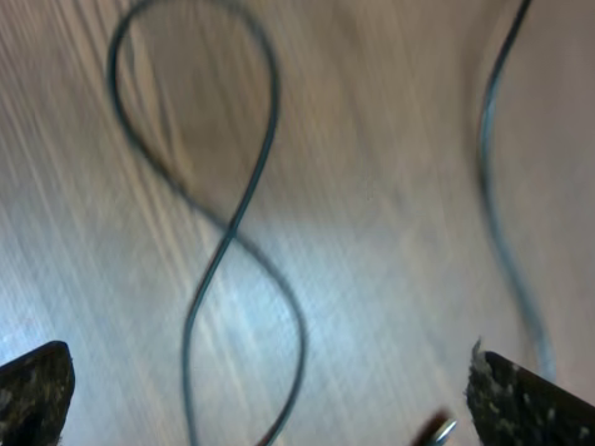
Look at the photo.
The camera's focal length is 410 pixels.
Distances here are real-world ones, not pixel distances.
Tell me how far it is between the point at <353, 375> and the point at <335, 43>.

21.5 cm.

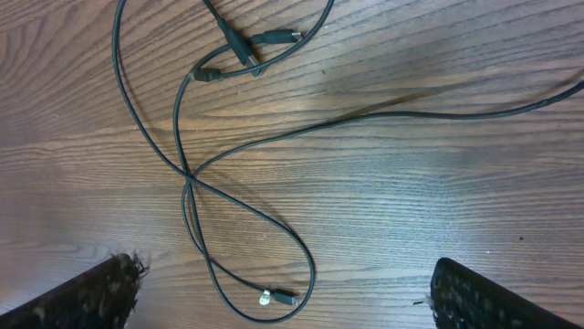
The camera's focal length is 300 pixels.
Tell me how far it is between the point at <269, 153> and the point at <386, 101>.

10.8 cm.

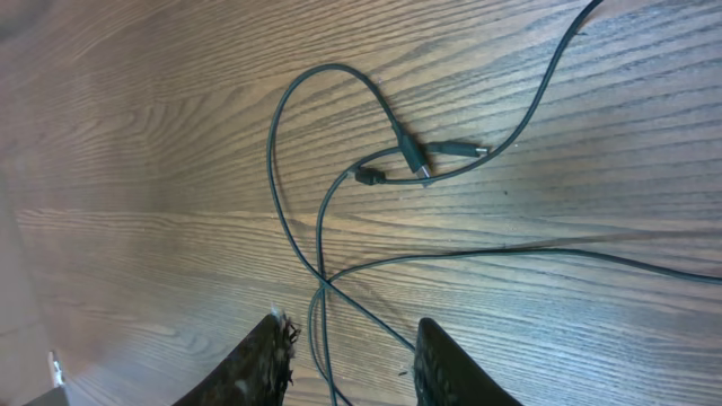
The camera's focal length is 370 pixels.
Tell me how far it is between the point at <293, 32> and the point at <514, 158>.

19.7 cm.

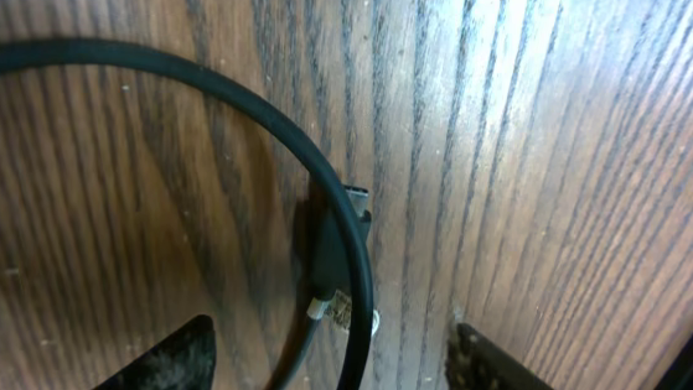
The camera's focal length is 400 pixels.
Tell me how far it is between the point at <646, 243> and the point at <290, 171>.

12.3 cm.

